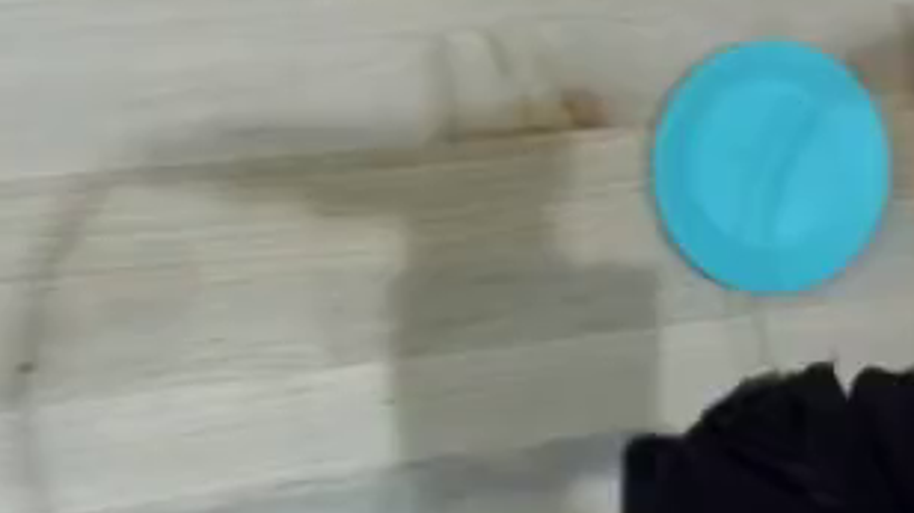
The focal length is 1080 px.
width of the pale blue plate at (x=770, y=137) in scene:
11.3 centimeters
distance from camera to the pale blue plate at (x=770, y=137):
49.8 centimeters
